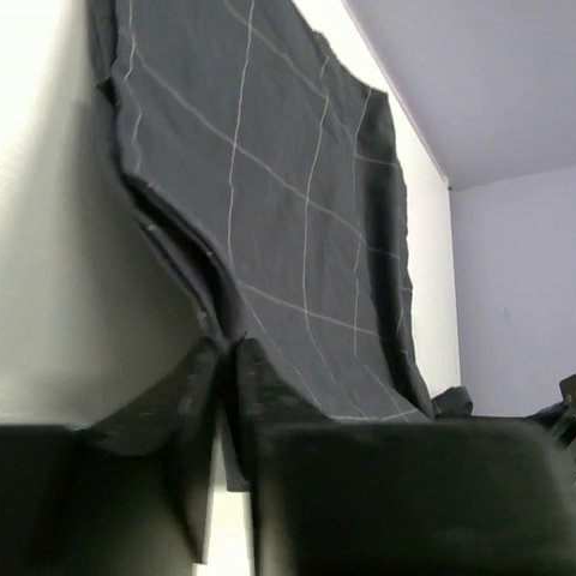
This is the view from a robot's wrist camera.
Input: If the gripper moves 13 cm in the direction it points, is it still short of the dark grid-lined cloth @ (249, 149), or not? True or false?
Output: True.
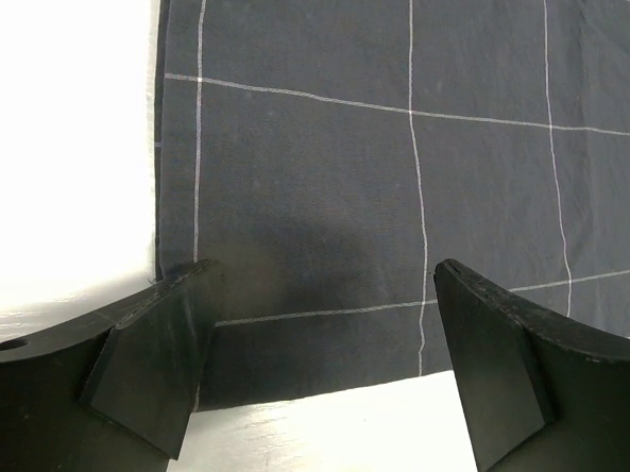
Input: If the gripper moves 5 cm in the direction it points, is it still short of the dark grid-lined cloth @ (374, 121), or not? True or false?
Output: True.
